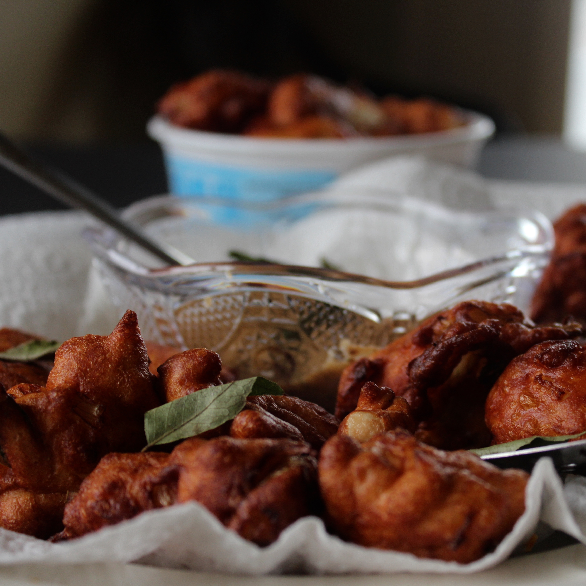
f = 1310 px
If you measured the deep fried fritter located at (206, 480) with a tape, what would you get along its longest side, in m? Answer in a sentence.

The longest visible dimension of the deep fried fritter located at (206, 480) is 0.046 metres.

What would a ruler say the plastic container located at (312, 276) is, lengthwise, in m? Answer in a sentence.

The actual length of the plastic container located at (312, 276) is close to 0.120 metres.

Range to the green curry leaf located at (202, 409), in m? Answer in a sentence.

Relative to the camera, the green curry leaf located at (202, 409) sits at a depth of 0.269 metres.

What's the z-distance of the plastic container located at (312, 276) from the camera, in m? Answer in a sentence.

From the look of it, the plastic container located at (312, 276) is 0.333 metres from the camera.

